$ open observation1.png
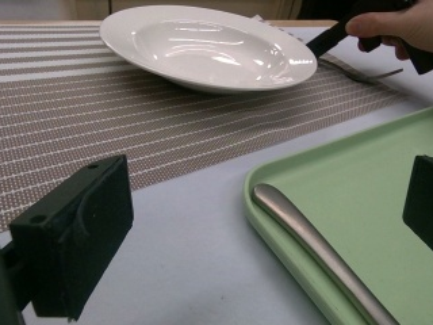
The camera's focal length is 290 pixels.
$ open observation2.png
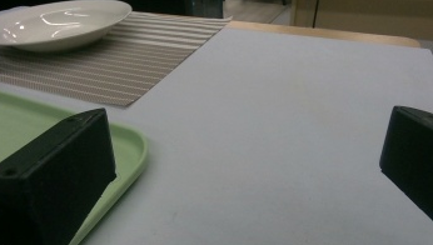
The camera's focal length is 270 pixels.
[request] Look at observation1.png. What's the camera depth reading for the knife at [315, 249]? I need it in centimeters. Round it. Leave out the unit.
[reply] 15
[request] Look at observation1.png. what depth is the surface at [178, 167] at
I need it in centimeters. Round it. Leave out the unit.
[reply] 20
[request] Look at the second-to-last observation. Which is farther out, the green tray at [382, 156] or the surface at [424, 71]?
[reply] surface at [424, 71]
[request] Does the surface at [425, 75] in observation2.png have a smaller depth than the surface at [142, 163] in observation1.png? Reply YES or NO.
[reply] NO
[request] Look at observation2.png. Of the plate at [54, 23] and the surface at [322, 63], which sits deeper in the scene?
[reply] plate at [54, 23]
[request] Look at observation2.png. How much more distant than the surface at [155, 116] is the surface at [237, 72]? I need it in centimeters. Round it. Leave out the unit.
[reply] 6
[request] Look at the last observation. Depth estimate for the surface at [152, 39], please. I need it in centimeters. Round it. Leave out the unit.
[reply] 42
